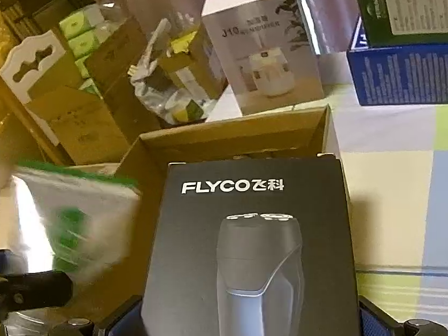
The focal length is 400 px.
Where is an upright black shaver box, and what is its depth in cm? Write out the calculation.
Position in the image: (249, 275)
Edges: (148, 275), (356, 290)
Span in pixels = sqrt((356 - 148)**2 + (290 - 275)**2) = 209 px
True span ~ 6.9 cm
Distance from the camera = focal length * true span / span in pixels = 400 * 6.9 / 209 = 13.2 cm
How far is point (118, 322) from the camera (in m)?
0.108
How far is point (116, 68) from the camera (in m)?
1.151
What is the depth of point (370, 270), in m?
0.368
